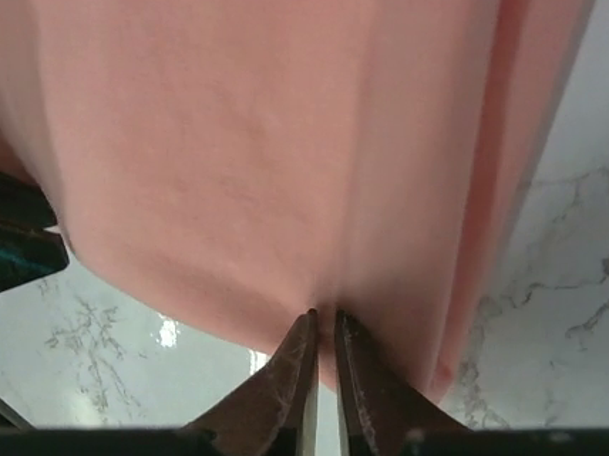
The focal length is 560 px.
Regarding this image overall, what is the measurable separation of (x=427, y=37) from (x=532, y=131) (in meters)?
0.027

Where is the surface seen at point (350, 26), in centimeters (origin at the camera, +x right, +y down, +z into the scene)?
(0.9, -4.1, 11.3)

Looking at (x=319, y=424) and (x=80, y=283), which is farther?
(x=80, y=283)

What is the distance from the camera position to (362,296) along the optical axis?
137 millimetres

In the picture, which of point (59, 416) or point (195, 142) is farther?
point (59, 416)

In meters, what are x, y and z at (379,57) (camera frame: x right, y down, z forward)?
(0.015, -0.034, 0.112)

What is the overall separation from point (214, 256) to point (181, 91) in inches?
1.78

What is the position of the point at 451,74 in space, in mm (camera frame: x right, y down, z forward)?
(27, -29, 103)

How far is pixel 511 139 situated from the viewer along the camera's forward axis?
106mm

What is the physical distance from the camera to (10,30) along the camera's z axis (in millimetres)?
166

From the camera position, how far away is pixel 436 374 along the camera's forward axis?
0.137m

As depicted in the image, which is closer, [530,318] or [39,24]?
[530,318]

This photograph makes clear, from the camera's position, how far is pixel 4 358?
33.2 cm

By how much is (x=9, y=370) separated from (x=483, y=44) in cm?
33.6

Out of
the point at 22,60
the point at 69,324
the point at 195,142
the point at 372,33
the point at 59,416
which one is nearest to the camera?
the point at 372,33

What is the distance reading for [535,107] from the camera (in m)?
0.102

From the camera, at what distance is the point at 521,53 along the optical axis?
0.099m

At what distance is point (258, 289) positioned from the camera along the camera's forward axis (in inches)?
6.12

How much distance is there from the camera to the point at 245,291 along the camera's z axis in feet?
0.519

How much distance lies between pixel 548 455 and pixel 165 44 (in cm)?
13.4

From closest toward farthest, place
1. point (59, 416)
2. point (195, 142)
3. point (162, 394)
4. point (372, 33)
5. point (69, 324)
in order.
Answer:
point (372, 33) → point (195, 142) → point (162, 394) → point (69, 324) → point (59, 416)

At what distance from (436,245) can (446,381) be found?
0.042 meters

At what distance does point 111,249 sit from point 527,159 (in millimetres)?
129
